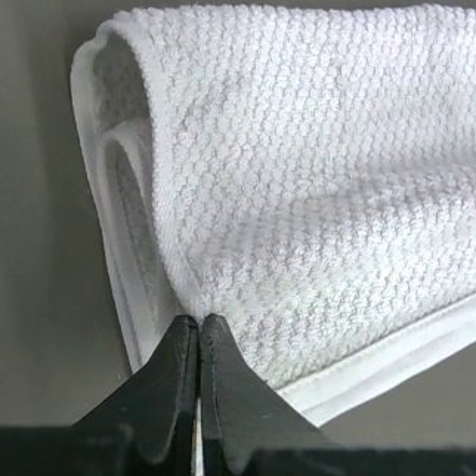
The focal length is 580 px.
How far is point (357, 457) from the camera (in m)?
0.033
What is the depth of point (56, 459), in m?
0.033
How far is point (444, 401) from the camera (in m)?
0.261
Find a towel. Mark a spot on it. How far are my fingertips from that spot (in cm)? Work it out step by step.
Where the fingertips would meet: at (198, 331), depth: about 14.9 cm
Towel: at (373, 185), depth: about 18.6 cm
Ahead = object depth - fingertip depth = 18.6 - 14.9 = 3.7 cm
Right of the fingertips: about 5.7 cm
Down from the fingertips: about -4.2 cm
Distance = sqrt(ahead^2 + right^2 + down^2) = sqrt(3.7^2 + 5.7^2 + (-4.2)^2) = 8.0 cm
